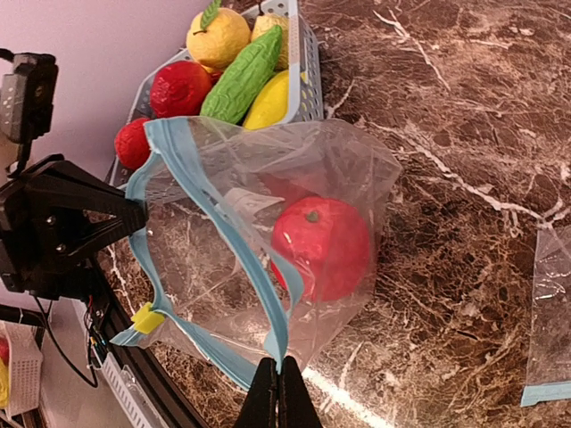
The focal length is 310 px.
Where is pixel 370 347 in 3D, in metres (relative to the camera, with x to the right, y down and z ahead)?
(0.075, 0.106, 0.221)

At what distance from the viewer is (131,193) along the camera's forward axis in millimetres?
177

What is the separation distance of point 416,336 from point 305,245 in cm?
11.6

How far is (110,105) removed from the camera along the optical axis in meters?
0.581

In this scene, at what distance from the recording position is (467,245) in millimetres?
203

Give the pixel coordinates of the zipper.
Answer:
[214, 201]

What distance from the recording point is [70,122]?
53.0 cm

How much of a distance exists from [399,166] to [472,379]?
187 mm

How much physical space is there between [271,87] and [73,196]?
8.30 inches

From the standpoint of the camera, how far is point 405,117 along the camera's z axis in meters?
0.263

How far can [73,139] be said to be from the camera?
54.9cm

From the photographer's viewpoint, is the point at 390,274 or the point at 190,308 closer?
the point at 390,274

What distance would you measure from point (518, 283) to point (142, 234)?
270 millimetres

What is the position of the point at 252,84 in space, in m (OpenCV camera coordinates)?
(-0.025, -0.127, 0.281)

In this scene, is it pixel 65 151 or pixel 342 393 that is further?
pixel 65 151

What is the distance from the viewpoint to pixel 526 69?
0.659ft

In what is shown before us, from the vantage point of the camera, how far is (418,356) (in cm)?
19.8

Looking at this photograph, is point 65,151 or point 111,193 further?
point 65,151
